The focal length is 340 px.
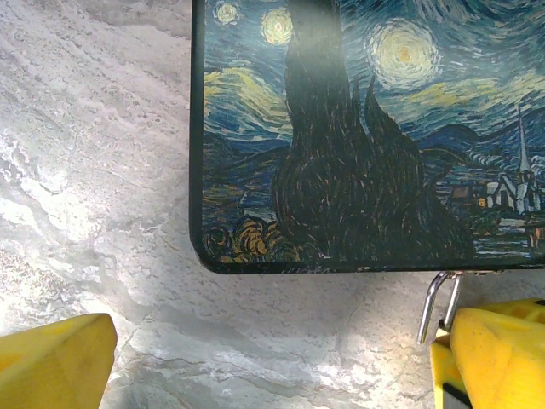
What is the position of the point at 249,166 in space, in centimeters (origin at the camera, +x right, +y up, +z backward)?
(-1.1, 1.5, -13.1)

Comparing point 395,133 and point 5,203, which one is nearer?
point 395,133

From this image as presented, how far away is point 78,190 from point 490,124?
0.740 feet

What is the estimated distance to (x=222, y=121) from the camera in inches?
5.16

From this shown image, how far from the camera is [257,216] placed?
0.129 metres

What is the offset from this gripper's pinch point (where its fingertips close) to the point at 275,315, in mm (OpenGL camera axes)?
(-2, -35, -118)

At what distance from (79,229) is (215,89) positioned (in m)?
0.137

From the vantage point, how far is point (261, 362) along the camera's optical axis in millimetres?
208

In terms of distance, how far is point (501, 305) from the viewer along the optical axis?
8.32 inches

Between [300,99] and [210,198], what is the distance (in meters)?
0.053

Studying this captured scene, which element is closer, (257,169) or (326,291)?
(257,169)

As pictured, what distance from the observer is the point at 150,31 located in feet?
0.713

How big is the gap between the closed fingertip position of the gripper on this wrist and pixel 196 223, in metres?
0.054

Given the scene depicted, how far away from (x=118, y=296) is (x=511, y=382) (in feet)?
0.654

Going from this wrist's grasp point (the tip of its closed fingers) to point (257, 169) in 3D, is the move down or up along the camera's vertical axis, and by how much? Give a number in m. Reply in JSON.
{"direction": "up", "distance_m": 0.049}

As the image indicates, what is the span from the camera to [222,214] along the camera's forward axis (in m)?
0.128

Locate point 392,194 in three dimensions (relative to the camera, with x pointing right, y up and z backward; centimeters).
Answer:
(4.7, 0.4, -13.5)

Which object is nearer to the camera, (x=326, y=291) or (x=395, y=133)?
(x=395, y=133)

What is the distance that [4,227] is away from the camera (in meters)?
0.201

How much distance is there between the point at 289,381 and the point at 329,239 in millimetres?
125

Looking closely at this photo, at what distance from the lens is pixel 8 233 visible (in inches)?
7.93

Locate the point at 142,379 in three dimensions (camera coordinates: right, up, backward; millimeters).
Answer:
(-82, -106, -202)

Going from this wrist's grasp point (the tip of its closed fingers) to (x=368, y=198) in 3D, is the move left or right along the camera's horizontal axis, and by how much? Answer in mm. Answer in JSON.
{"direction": "right", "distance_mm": 35}

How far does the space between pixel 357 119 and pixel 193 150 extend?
67 mm

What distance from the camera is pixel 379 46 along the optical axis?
0.456ft
